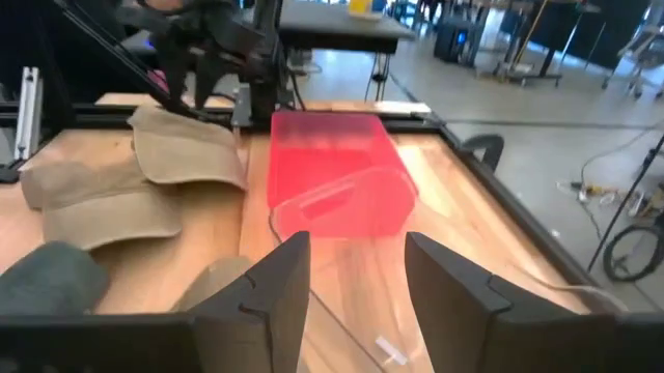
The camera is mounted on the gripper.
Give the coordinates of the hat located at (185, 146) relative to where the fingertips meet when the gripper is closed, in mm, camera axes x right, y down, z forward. (-200, -74, 331)
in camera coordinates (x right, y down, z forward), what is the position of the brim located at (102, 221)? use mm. (-241, 34, 353)
